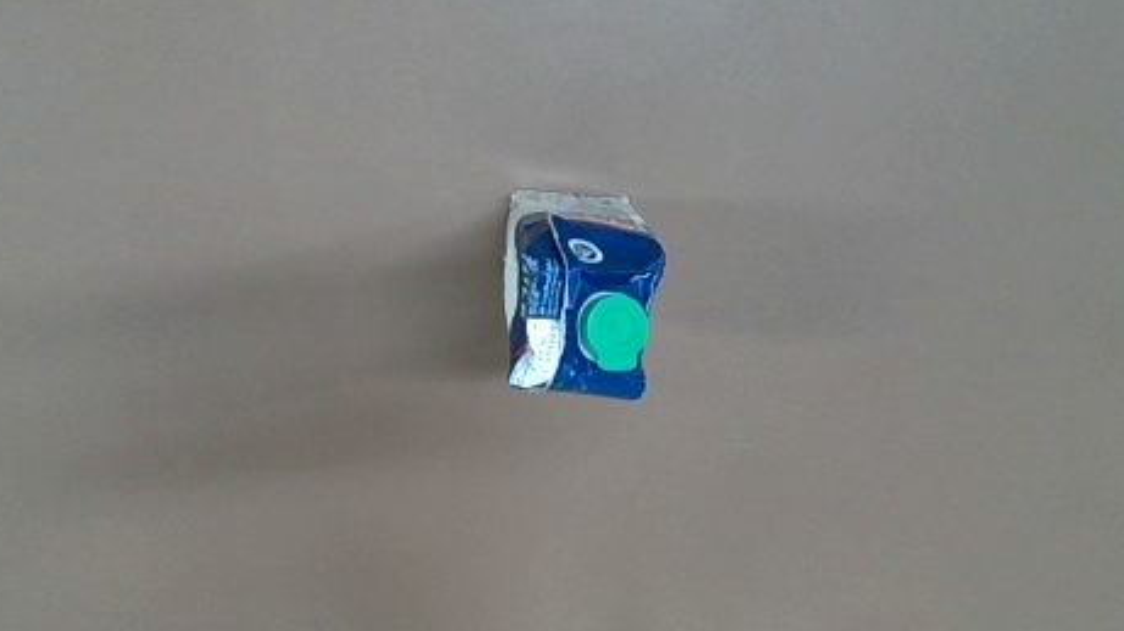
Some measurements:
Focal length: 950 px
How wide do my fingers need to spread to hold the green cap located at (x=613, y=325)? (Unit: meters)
That'd be about 0.032 m.
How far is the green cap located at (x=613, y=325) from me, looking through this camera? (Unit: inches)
16.8 in or so.
